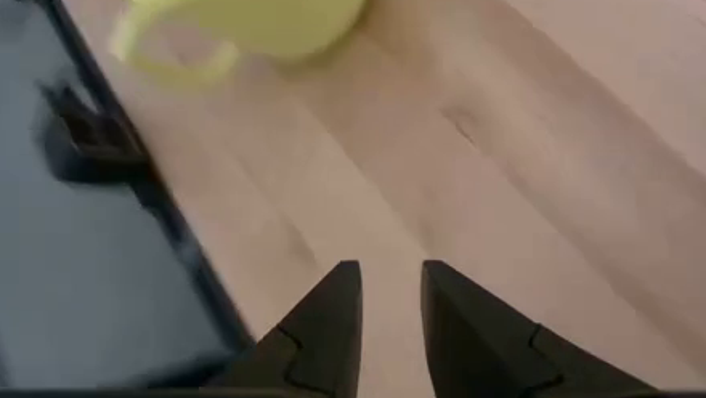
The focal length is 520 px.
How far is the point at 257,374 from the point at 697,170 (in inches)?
6.71

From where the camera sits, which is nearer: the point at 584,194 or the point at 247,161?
the point at 584,194

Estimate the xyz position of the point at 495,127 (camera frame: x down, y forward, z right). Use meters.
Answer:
(-0.029, 0.209, 0.057)

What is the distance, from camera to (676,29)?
17.9 centimetres

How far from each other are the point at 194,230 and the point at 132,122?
3.80 inches

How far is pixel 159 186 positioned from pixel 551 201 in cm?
22.6

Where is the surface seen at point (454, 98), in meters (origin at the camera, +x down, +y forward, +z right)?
(-0.042, 0.219, 0.043)

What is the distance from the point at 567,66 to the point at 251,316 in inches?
7.36

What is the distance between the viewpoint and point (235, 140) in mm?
285

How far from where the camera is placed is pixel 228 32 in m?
0.22

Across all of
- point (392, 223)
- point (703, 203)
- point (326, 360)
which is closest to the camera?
point (326, 360)

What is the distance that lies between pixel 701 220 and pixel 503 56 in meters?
0.09

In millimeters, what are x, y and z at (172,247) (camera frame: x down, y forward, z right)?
(29, 303, -106)

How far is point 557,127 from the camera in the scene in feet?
0.65

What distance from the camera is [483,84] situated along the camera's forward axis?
21.4 cm

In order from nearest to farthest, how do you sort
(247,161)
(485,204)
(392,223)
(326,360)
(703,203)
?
(326,360)
(703,203)
(485,204)
(392,223)
(247,161)

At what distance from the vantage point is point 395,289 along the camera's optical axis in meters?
0.23

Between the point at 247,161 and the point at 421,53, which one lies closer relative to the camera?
the point at 421,53

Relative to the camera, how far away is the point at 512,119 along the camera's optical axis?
206 millimetres

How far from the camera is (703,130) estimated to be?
0.17 meters

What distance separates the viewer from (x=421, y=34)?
0.23 meters

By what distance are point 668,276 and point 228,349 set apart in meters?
0.20
